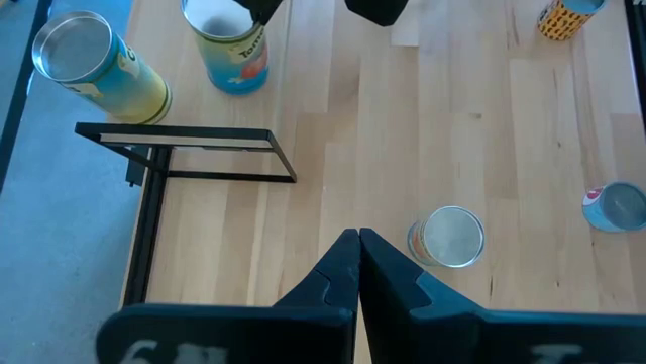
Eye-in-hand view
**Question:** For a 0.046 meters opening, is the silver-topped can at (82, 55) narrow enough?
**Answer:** No

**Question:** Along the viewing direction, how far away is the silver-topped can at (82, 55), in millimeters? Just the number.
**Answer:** 276

